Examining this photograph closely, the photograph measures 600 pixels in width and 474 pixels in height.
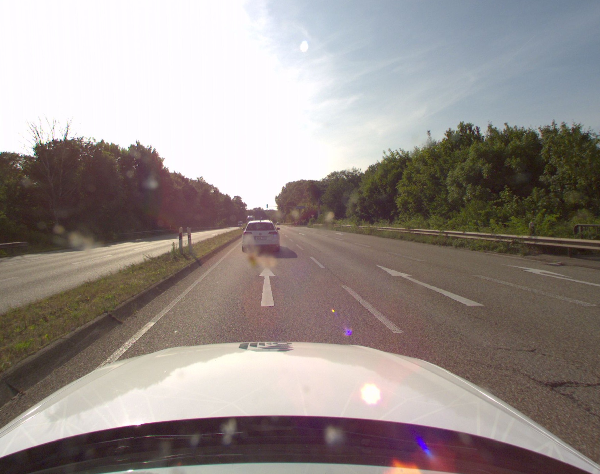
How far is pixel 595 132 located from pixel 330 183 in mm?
61693

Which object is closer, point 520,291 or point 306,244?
point 520,291

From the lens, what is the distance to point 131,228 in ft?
133

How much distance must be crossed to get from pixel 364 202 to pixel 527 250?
2459cm

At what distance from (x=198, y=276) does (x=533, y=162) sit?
20.7 m

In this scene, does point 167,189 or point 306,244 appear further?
point 167,189

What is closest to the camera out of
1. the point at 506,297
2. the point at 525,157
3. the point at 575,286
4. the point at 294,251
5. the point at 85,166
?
the point at 506,297

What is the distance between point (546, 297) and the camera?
6.72 m

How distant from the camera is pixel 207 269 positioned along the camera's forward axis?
384 inches

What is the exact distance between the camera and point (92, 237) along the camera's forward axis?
31705mm

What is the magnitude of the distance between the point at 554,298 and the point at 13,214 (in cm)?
4466

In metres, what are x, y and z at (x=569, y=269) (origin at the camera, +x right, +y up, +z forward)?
(7.36, -0.86, 10.13)

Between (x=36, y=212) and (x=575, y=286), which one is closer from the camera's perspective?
(x=575, y=286)

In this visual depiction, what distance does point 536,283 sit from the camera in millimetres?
8096

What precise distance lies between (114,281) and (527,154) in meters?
22.3

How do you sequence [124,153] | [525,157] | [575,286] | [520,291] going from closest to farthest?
1. [520,291]
2. [575,286]
3. [525,157]
4. [124,153]

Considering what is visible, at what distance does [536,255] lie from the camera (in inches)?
498

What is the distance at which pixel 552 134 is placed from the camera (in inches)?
676

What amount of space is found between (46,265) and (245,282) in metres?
9.71

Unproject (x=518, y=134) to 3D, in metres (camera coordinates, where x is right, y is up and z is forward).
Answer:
(13.09, 6.22, 21.36)

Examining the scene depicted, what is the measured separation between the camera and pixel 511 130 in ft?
70.7

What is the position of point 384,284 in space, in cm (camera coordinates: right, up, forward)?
(184, -105, 778)

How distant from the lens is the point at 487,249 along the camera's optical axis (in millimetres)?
15031
